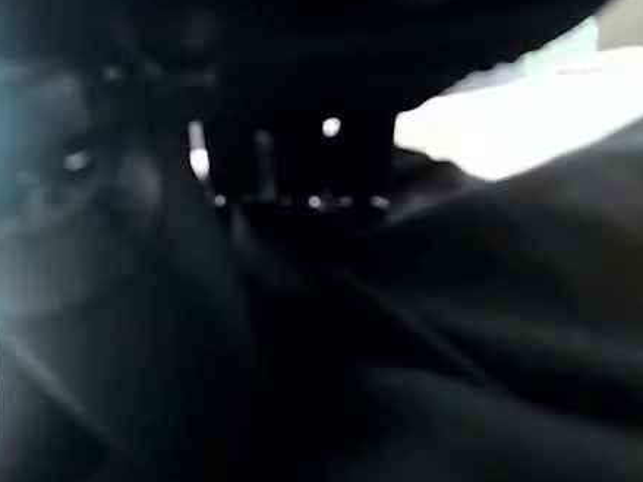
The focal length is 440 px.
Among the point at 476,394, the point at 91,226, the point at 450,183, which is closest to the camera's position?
the point at 91,226

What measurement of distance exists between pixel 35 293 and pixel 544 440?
8.1 cm

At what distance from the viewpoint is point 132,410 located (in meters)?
0.068

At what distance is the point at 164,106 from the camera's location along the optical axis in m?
0.064

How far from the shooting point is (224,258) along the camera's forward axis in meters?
0.073

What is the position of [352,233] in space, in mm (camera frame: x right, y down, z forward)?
(7, -2, 106)

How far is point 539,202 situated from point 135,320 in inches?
3.46

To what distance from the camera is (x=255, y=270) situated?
9.7 centimetres

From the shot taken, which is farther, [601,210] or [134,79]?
[601,210]

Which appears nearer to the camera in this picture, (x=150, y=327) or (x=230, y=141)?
(x=150, y=327)

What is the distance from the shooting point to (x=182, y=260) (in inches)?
2.59

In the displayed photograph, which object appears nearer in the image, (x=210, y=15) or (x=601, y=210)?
(x=210, y=15)

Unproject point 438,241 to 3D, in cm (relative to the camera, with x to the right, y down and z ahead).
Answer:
(2.6, 0.0, 10.0)

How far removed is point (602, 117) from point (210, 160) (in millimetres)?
377

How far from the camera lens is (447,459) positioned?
2.95 inches

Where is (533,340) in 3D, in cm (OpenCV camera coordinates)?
(3.8, 1.8, 8.3)

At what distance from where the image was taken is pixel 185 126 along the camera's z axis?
67mm

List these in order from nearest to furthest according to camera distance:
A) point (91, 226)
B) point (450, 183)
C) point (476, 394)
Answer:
point (91, 226) < point (476, 394) < point (450, 183)

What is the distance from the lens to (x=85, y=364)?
65mm

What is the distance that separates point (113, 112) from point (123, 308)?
28 mm

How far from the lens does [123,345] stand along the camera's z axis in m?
0.065

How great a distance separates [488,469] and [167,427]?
0.051 m

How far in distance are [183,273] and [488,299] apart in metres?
0.059
